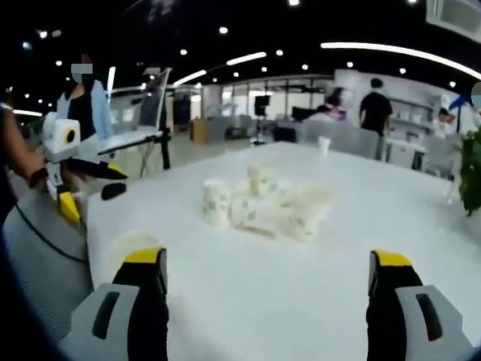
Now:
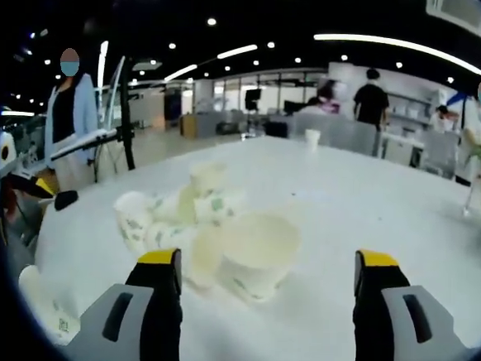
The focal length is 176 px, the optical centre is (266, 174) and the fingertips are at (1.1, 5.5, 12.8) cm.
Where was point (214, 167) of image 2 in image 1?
[265, 164]
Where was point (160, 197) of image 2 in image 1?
[232, 183]
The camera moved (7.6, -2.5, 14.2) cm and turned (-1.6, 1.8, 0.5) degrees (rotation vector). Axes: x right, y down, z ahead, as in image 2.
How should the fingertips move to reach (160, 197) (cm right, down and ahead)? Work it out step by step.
Same point in image 1: (232, 183)
Lens distortion: too large to triangulate
Depth ≈ 23.4 cm
Right of the camera ≈ -16.3 cm
Down from the camera ≈ 3.6 cm
From the fingertips = (right, down, depth) - fingertips = (-16.3, 3.6, 23.4) - (1.1, 5.5, 12.8) = (-17.4, -1.9, 10.6) cm
Would closing now pinch that exact spot? no
